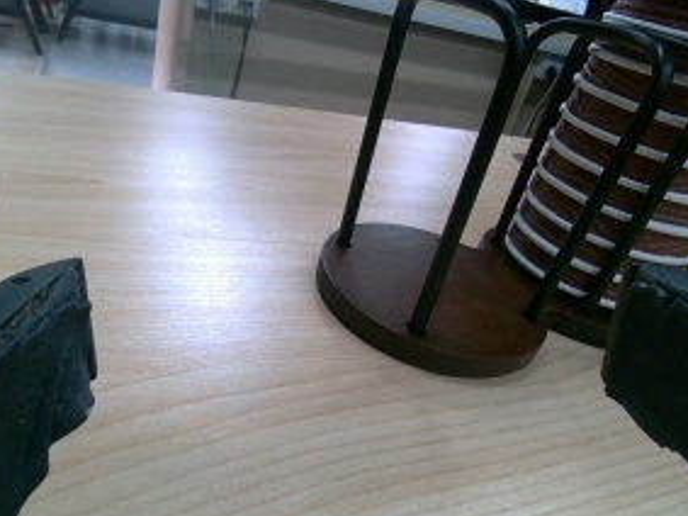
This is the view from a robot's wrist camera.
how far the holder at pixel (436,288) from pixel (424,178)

They're about 23.1 cm apart.

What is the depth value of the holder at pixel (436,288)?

Looks like 20.0 cm.

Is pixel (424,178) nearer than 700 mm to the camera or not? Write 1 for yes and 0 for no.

1

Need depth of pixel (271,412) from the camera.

Pixel (271,412) sits about 16.7 cm away.

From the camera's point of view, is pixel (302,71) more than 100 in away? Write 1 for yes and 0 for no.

0

